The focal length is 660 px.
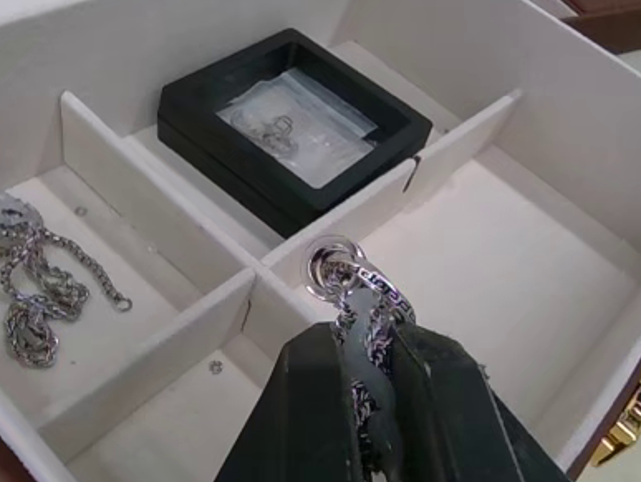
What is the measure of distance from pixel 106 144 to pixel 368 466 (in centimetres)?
12.9

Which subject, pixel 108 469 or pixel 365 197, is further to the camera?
pixel 365 197

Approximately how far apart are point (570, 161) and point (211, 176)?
0.129 m

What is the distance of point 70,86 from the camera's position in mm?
182

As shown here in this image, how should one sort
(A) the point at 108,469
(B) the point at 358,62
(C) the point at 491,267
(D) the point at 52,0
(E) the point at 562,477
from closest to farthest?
1. (E) the point at 562,477
2. (A) the point at 108,469
3. (D) the point at 52,0
4. (C) the point at 491,267
5. (B) the point at 358,62

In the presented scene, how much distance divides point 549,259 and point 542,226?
0.048 feet

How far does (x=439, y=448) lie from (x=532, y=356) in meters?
0.141

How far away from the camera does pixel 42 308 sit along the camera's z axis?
162mm

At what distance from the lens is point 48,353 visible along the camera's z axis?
0.156m

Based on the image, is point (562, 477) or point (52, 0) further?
point (52, 0)

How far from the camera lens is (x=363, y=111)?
0.236 m

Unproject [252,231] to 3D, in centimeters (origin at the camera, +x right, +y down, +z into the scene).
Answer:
(-2.1, -0.3, 20.2)

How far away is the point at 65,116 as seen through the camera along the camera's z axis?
184 millimetres

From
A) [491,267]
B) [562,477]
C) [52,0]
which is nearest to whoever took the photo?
[562,477]

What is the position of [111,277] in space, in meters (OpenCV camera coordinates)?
(-0.057, 0.010, 0.175)

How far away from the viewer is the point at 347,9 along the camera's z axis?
26.5cm

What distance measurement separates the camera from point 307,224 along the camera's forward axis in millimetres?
196

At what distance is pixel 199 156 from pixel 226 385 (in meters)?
0.080

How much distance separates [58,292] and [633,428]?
0.458 ft

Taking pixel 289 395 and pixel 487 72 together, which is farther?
pixel 487 72

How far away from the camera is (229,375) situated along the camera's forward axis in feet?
0.544

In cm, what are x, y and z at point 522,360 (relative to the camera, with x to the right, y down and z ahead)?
(6.1, 3.6, 19.6)

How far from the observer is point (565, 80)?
0.233 m
